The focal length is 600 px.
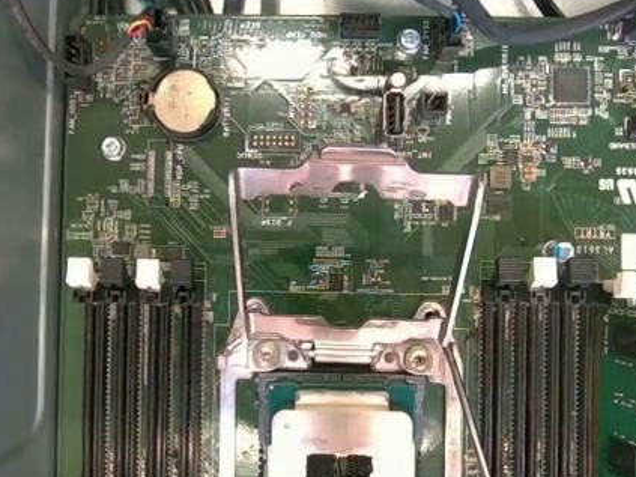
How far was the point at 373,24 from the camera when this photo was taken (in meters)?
0.188

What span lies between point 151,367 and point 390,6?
0.144 metres

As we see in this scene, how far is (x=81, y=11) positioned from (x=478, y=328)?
0.553ft

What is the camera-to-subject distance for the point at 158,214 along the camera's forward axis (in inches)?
7.48

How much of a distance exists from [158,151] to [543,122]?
0.123 meters

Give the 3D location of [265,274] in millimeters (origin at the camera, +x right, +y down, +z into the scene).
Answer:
(-17, 11, 189)

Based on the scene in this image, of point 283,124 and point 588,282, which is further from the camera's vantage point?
point 283,124

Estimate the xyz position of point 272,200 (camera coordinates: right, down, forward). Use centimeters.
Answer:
(-1.4, -1.2, 19.0)

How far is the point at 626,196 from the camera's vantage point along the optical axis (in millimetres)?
190

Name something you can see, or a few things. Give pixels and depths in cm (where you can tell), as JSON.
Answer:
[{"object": "cpu cover", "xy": [355, 175]}, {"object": "thin locking lever", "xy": [471, 423], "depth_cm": 18.5}, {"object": "green card", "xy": [632, 438], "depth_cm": 16.5}]

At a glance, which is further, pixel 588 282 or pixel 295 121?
pixel 295 121

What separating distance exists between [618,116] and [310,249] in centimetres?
10.7

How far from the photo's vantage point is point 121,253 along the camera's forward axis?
0.619ft

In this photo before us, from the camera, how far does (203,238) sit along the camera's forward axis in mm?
189

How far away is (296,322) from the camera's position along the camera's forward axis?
0.600ft

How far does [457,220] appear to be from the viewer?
0.189 metres

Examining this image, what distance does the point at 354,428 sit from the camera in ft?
0.580
